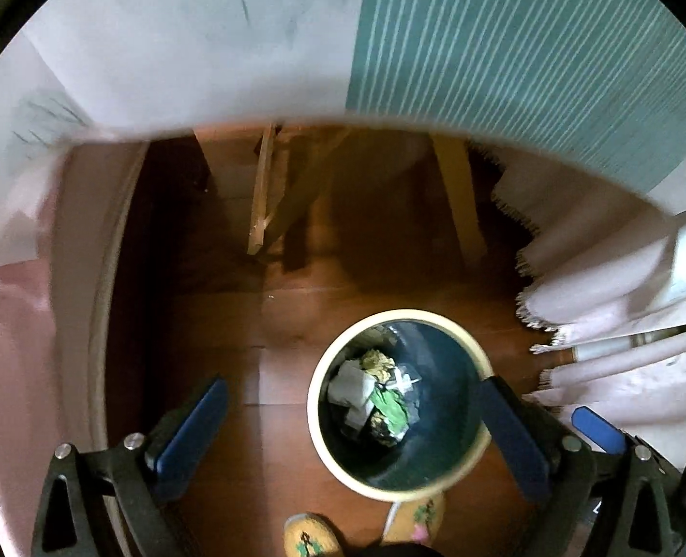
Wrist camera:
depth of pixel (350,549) approximately 41.7 cm
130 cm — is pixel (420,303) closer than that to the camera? yep
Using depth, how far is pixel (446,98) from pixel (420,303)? approximately 54.3 cm
